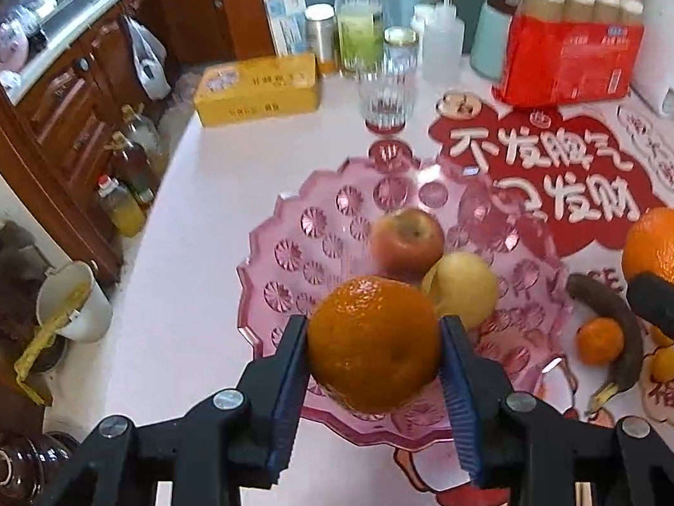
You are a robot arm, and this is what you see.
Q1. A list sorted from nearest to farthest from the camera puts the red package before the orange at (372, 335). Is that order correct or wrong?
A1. Wrong

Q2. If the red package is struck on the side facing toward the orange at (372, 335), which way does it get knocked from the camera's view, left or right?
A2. Right

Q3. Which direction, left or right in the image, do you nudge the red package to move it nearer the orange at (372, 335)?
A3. Left

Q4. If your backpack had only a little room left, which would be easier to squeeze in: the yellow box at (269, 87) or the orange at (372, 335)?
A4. The orange

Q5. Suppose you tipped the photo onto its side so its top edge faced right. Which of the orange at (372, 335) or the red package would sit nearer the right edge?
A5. The red package

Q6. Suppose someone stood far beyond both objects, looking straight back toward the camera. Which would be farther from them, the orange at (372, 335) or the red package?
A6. The orange

